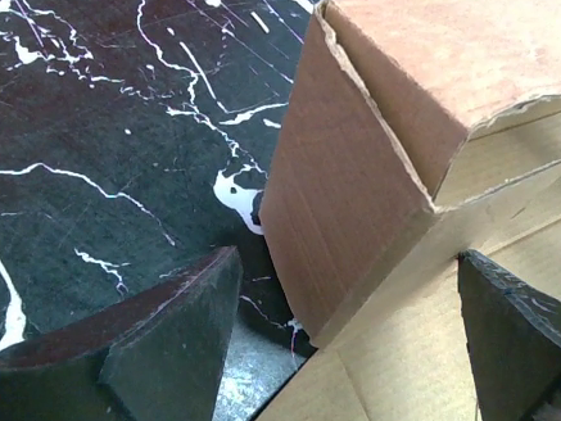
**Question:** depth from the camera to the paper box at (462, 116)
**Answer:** The paper box at (462, 116) sits about 85 mm away.

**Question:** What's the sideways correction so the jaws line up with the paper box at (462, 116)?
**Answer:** Maybe 21 mm right.

